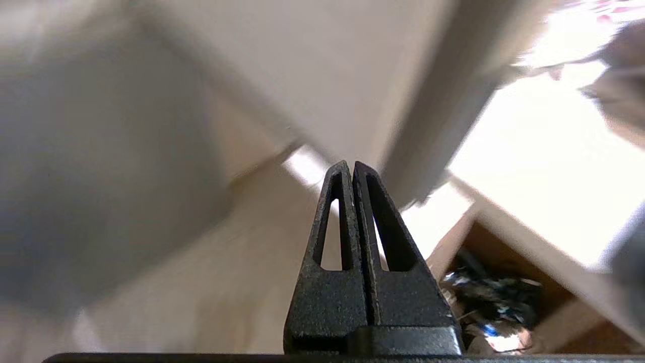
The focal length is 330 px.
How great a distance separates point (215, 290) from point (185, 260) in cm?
15.2

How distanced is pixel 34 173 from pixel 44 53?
23.9 cm

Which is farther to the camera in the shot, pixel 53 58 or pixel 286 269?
pixel 286 269

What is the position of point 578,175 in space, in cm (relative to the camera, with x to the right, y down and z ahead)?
(30.2, -0.6, 38.4)

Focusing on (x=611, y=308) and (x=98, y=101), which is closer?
(x=611, y=308)

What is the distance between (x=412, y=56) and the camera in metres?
0.257

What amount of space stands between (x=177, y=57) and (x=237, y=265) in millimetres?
707

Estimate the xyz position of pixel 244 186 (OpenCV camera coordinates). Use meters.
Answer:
(-0.320, 0.022, 1.308)

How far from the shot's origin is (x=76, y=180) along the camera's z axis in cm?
68.4

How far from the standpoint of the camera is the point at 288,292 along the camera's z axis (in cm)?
107.5

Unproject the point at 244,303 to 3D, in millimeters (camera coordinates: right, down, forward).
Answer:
(-261, 397, 1052)

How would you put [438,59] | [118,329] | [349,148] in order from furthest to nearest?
1. [118,329]
2. [349,148]
3. [438,59]

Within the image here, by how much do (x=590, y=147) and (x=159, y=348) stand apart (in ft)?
3.657

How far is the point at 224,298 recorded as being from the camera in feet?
3.461

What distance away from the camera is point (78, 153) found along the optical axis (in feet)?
2.139

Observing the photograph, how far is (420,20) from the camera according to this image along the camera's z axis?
0.779ft

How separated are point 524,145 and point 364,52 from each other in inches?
9.55

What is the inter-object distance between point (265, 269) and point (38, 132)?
741mm

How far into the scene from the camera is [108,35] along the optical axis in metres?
0.566

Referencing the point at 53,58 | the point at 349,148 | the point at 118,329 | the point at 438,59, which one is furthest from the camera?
the point at 118,329

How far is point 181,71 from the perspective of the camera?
2.327 ft

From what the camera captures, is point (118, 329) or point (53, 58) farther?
point (118, 329)

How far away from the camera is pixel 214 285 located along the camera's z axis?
107.7 centimetres
